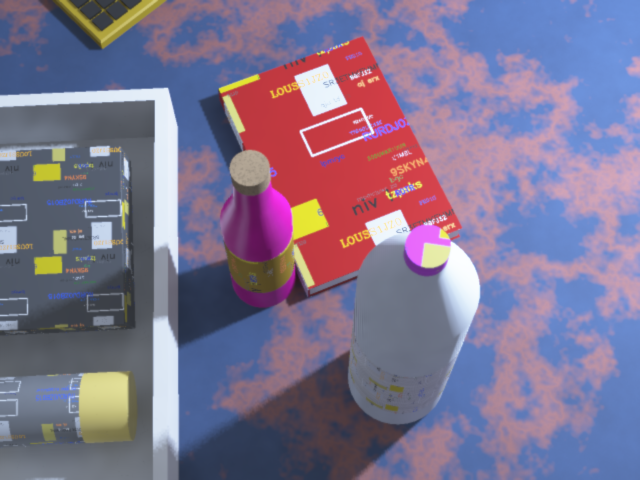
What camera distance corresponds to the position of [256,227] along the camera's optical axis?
87.1cm

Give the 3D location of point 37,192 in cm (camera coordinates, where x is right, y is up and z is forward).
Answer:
(-24.9, 4.2, 96.4)

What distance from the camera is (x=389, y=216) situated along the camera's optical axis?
103.2 cm

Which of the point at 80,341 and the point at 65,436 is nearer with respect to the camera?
the point at 65,436

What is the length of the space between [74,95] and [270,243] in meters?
0.269

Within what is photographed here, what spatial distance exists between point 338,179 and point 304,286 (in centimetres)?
11.0

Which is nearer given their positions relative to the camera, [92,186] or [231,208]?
[231,208]

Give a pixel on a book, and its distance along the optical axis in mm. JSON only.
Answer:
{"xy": [337, 159], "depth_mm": 1055}

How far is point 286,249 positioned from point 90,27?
0.367 metres

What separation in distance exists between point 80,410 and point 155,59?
0.389 m

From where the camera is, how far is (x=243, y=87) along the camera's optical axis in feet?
3.563

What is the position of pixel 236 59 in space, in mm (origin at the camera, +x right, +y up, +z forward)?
(-86, 186, 1124)

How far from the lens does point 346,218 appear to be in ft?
3.383

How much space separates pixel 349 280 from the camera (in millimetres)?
1029

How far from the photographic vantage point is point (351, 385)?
969 millimetres

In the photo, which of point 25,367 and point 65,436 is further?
point 25,367

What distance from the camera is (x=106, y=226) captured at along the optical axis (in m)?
0.960

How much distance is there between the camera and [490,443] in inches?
38.21
